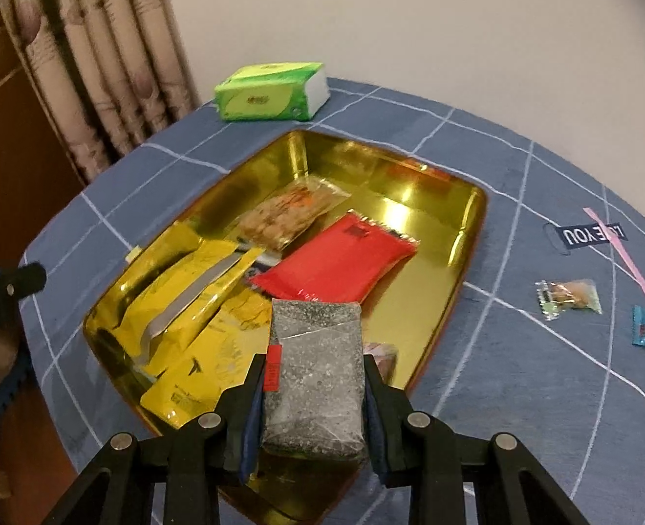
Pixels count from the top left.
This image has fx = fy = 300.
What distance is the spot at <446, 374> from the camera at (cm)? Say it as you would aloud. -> sixteen centimetres
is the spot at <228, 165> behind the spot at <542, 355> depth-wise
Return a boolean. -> true
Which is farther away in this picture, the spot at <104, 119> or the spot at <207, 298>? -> the spot at <104, 119>
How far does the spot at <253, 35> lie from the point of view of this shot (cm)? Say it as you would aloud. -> forty-nine centimetres
